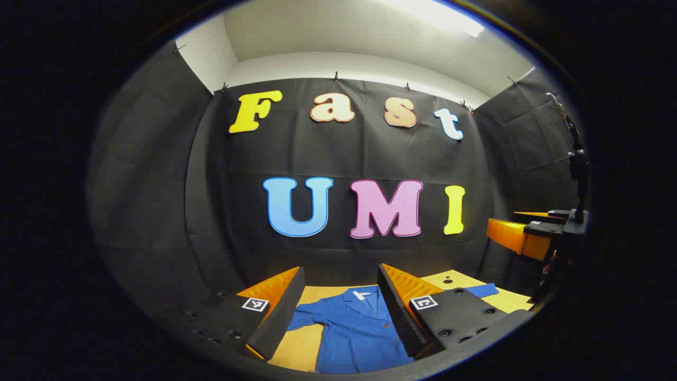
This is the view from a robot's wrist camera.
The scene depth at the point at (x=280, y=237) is 77 cm.
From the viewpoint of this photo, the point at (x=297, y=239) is 77 cm away.
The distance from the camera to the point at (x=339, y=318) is 46 cm.
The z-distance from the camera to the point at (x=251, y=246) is 77 cm.
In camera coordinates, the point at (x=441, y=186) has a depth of 78 cm.
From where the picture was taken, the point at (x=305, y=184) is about 78 cm away.
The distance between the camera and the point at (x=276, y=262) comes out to 77 cm.
